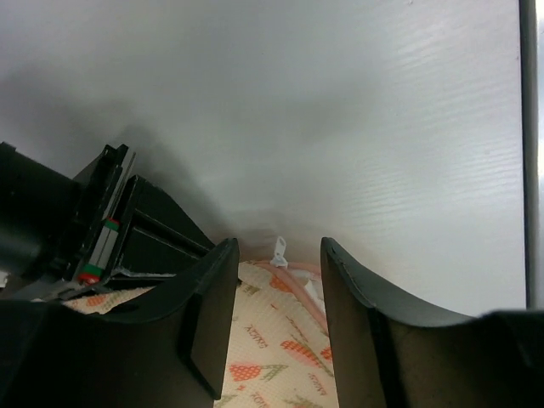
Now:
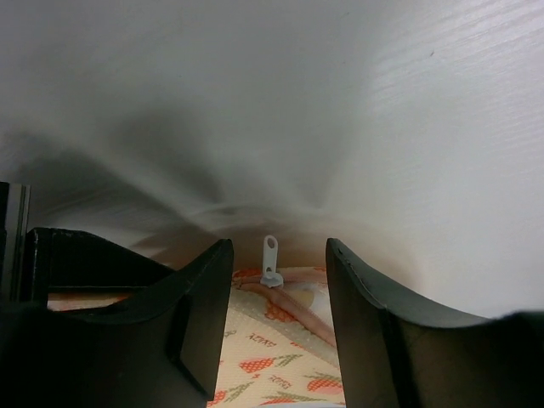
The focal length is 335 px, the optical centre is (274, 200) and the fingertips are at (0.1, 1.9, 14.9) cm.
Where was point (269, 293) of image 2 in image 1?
[275, 271]
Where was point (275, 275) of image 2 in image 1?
[282, 259]
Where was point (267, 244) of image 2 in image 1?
[279, 241]
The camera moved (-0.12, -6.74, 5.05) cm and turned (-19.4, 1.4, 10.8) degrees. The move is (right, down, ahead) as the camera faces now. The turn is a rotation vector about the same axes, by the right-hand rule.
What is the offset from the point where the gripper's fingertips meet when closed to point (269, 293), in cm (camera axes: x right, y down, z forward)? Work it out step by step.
Same point in image 1: (275, 271)
Lens distortion: small
Corrected for the turn = (275, 271) rotated by (19.4, -1.4, -10.8) degrees = (269, 156)
Shift in y = 156 − 293 = -137 px
Pixels from centre = 156 − 200 = -44 px
Depth = (focal length × move down − pixels from centre × move ahead) ÷ shift = (335 × (-6.74) − (-44) × 5.05) ÷ (-137) = (-2257.9 − (-222.2)) ÷ (-137) = -2035.7 ÷ (-137) = 14.9 cm
Right of the camera = (x − centre x) × depth ÷ focal length = (269 − 274) × 14.9 ÷ 335 = -0.2 cm
Down from the camera = (y − centre y) × depth ÷ focal length = (293 − 200) × 14.9 ÷ 335 = 4.1 cm
From the fingertips = (right, down, depth) − fingertips = (-0.2, 4.1, 14.9) − (0.1, 1.9, 14.9) = (-0.3, 2.2, 0.0) cm
Between the fingers? maybe
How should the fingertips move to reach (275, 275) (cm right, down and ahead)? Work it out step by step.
Same point in image 1: (282, 259)
Lens distortion: small
Corrected for the turn = (282, 259) rotated by (19.4, -1.4, -10.8) degrees = (274, 143)
Shift in y = 143 − 275 = -132 px
Pixels from centre = 143 − 200 = -57 px
Depth = (focal length × move down − pixels from centre × move ahead) ÷ shift = (335 × (-6.74) − (-57) × 5.05) ÷ (-132) = (-2257.9 − (-287.85)) ÷ (-132) = -1970.05 ÷ (-132) = 14.9 cm
Right of the camera = (x − centre x) × depth ÷ focal length = (275 − 274) × 14.9 ÷ 335 = 0.0 cm
Down from the camera = (y − centre y) × depth ÷ focal length = (275 − 200) × 14.9 ÷ 335 = 3.3 cm
From the fingertips = (right, down, depth) − fingertips = (0.0, 3.3, 14.9) − (0.1, 1.9, 14.9) = (-0.1, 1.4, 0.0) cm
Between the fingers? yes
